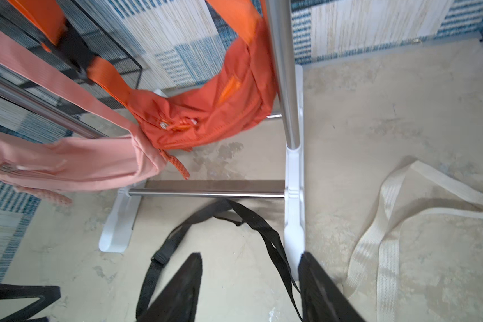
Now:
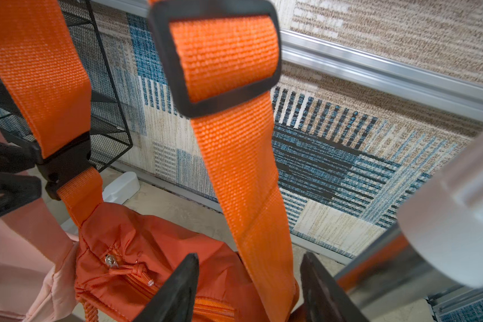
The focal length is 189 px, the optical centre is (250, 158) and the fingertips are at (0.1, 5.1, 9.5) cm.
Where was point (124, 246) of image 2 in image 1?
[167, 114]
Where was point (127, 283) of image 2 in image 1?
[181, 131]
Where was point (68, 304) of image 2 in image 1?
[159, 160]
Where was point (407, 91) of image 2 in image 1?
out of view
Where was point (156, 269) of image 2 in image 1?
[195, 116]
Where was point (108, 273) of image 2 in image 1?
[167, 131]
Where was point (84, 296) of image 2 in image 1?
[165, 152]
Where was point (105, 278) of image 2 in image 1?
[168, 133]
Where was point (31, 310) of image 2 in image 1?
[141, 161]
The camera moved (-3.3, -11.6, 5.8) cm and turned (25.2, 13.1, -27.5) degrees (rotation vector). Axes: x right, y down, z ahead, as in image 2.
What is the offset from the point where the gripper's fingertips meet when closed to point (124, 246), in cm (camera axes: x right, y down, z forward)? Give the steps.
In image 1: (167, 114)
Lens distortion: small, but non-square pixels can throw off triangulation
Estimated depth ≈ 23.6 cm
Right of the camera ≈ -15.8 cm
Down from the camera ≈ 10.3 cm
From the fingertips = (right, down, depth) - fingertips = (-15.8, 10.3, 23.6) - (0.1, 5.1, 9.5) = (-15.9, 5.2, 14.1) cm
Between the fingers? no
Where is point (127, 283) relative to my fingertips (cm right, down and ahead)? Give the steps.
In image 1: (181, 131)
Lens distortion: small, but non-square pixels can throw off triangulation
Estimated depth ≈ 22.2 cm
Right of the camera ≈ -14.4 cm
Down from the camera ≈ 13.7 cm
From the fingertips = (right, down, depth) - fingertips = (-14.4, 13.7, 22.2) - (0.1, 5.1, 9.5) = (-14.5, 8.6, 12.7) cm
Between the fingers? no
